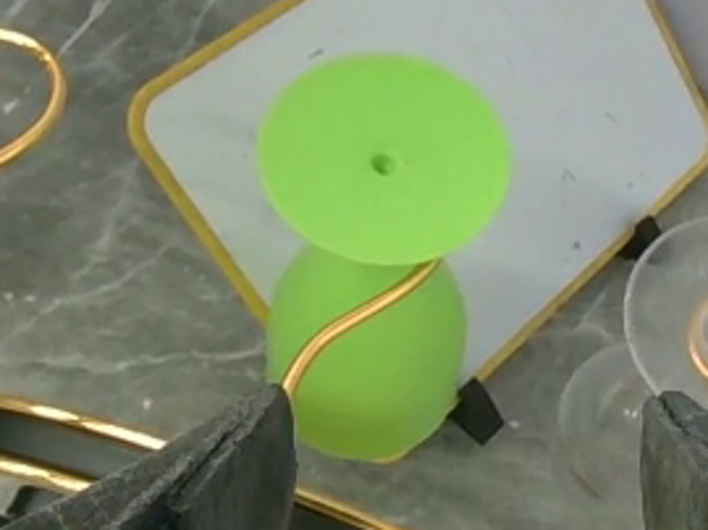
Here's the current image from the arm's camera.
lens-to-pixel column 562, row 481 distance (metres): 0.538
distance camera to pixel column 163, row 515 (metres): 0.106
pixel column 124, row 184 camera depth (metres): 0.596
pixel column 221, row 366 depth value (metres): 0.554
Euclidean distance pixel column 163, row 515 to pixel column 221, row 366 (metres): 0.452
